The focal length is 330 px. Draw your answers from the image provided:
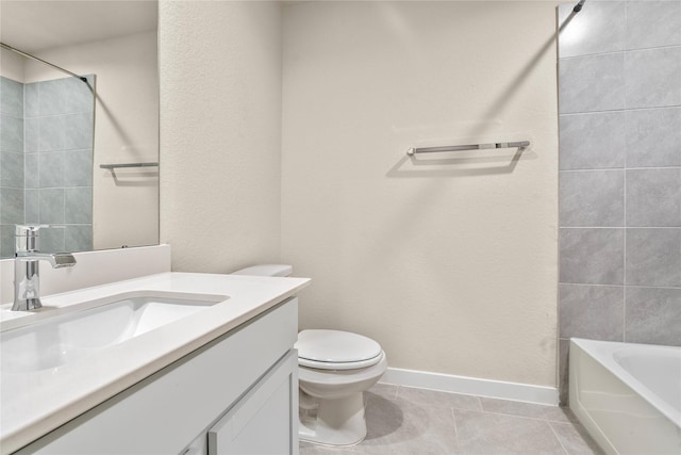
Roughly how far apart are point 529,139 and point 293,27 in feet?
5.15

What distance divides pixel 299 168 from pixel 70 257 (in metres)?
1.47

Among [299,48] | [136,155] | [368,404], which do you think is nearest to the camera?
[136,155]

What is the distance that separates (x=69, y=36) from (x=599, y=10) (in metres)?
2.25

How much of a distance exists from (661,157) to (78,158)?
2377mm

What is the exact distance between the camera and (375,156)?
1953 mm

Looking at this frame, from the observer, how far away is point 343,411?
1.46 m

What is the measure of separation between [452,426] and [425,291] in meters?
0.67

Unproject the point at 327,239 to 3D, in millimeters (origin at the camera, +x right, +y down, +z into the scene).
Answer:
(-82, 73, 2029)

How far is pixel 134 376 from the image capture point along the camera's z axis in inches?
17.2

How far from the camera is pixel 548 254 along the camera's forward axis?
5.67ft

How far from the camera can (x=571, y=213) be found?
1.68m

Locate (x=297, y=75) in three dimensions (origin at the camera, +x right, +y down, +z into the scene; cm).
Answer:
(-27, -97, 208)

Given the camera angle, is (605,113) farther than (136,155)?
Yes

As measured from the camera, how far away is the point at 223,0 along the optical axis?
4.99ft

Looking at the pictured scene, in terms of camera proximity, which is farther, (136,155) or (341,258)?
(341,258)

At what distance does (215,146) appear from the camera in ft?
4.75

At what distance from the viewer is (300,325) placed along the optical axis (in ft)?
6.85

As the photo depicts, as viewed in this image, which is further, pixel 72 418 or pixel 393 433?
pixel 393 433

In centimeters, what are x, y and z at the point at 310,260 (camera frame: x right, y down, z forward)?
(-19, 21, 206)

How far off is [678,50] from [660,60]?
0.27 feet

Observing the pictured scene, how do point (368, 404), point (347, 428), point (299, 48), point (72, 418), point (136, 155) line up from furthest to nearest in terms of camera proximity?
point (299, 48)
point (368, 404)
point (347, 428)
point (136, 155)
point (72, 418)

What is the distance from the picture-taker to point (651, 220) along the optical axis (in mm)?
1591
